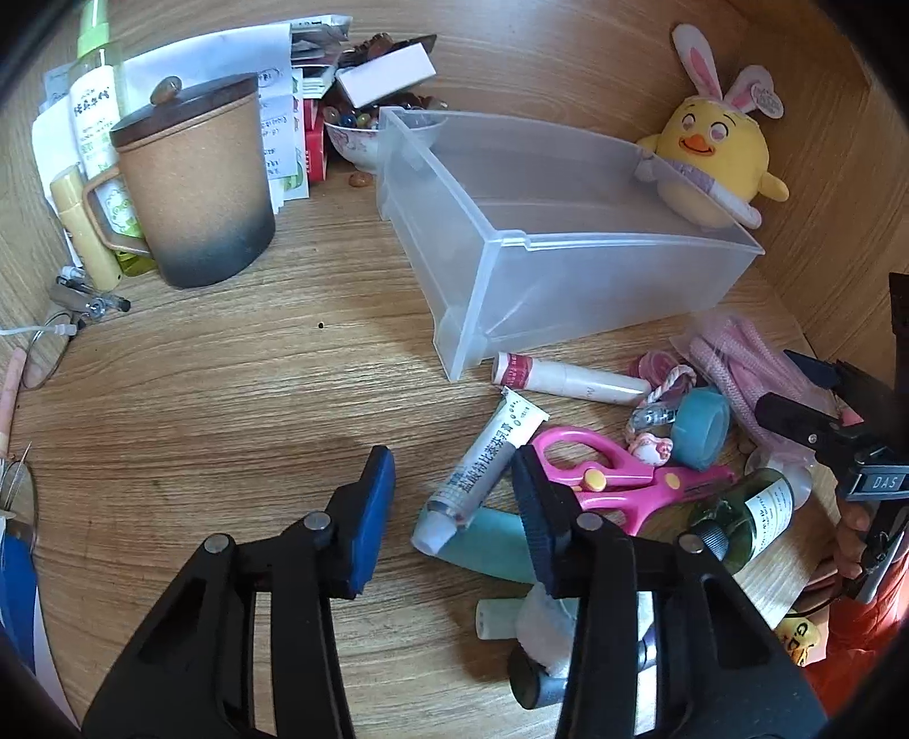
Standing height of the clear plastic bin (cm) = 7.8
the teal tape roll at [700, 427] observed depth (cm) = 13.1
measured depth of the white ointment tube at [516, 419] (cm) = 13.5
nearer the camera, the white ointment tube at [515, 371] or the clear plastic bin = clear plastic bin
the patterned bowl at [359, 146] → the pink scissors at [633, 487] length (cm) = 28.7
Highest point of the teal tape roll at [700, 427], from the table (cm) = 3.5
